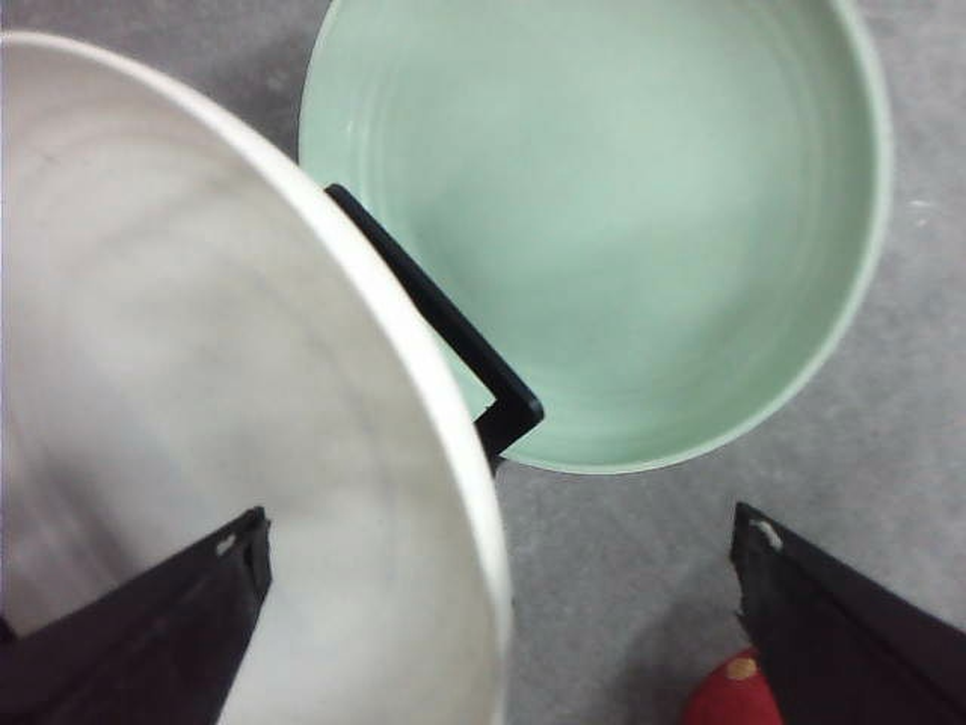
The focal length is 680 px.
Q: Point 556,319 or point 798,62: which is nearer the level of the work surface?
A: point 556,319
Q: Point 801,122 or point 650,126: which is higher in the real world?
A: point 801,122
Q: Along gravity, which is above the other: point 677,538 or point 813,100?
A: point 813,100
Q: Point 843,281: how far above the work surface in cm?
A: 13.8
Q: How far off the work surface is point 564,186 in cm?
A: 8.5
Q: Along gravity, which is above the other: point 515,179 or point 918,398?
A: point 515,179
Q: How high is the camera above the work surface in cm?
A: 28.7
